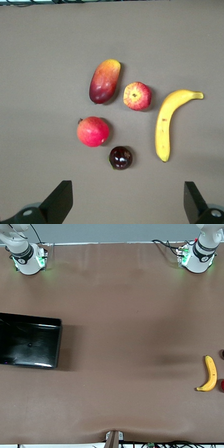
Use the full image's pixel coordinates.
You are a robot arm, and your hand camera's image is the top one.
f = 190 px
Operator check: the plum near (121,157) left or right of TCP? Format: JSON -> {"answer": "left"}
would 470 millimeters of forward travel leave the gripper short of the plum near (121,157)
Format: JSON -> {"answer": false}
